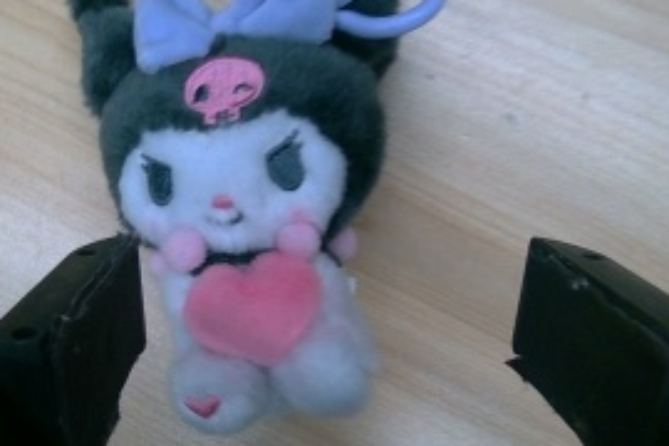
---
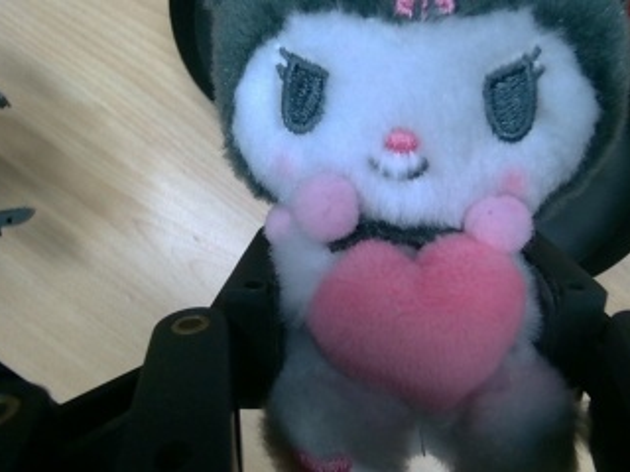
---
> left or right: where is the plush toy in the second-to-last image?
Left
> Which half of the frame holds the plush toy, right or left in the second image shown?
Right
